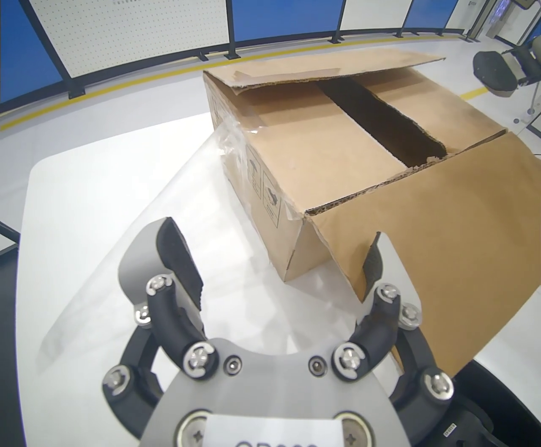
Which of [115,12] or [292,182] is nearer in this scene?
[292,182]

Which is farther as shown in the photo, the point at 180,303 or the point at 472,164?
the point at 472,164

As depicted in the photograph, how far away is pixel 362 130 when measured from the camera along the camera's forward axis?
0.656ft

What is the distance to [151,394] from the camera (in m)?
0.063

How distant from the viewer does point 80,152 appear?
1.252ft

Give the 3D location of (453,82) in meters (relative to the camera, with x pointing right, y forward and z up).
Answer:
(2.081, 2.143, 1.648)

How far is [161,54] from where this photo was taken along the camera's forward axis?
1.741m

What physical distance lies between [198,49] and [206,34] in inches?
5.86

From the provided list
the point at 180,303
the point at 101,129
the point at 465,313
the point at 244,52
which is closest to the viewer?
the point at 180,303

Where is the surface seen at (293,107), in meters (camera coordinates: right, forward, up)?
(0.019, 0.207, 0.120)

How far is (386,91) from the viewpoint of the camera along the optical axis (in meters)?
0.253

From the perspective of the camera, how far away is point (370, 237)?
130mm

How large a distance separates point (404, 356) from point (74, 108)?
240.6 cm

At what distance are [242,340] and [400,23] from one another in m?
4.404

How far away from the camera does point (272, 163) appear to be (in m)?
0.163

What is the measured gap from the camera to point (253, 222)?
29.7 centimetres

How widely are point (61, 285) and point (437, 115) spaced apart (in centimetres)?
53.0

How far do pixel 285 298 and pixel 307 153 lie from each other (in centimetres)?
18.2

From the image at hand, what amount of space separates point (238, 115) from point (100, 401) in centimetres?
32.6

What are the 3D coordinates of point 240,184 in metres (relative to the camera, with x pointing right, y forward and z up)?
(-0.046, 0.277, 0.053)

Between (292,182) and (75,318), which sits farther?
(75,318)

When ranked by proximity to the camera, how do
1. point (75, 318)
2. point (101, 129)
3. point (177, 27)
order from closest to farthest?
point (75, 318)
point (101, 129)
point (177, 27)

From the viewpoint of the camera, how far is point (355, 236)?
0.129 meters
